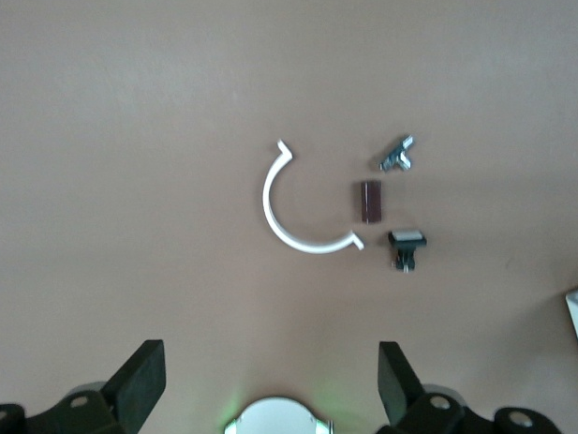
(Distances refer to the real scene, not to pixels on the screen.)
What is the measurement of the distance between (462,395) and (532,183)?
386 millimetres

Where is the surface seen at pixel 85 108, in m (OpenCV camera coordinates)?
(-0.291, -0.156, 0.523)

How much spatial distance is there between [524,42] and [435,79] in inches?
5.03

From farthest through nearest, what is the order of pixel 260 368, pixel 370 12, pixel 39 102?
1. pixel 260 368
2. pixel 39 102
3. pixel 370 12

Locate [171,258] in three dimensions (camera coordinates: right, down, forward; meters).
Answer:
(-0.186, 0.066, 0.577)

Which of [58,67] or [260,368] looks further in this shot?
[260,368]

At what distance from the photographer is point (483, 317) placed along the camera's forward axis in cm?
59.7

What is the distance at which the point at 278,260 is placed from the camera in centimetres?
57.6

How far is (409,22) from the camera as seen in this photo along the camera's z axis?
0.492 metres

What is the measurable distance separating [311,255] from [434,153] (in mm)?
240

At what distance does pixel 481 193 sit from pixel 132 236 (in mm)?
543

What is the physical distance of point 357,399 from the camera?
2.092 feet

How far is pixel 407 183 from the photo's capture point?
54.4cm

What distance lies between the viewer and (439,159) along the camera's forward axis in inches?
21.07

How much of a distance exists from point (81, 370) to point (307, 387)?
1.307 ft

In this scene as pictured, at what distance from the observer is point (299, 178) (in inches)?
21.43

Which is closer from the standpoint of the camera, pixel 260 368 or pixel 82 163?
pixel 82 163

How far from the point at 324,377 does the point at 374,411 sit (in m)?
0.118

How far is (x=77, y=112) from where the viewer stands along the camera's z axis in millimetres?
525

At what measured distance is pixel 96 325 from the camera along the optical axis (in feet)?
1.994

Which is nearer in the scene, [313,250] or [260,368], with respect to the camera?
[313,250]

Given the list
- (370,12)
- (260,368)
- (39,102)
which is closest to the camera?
(370,12)

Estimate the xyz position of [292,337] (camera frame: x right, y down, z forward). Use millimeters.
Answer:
(7, 204, 609)
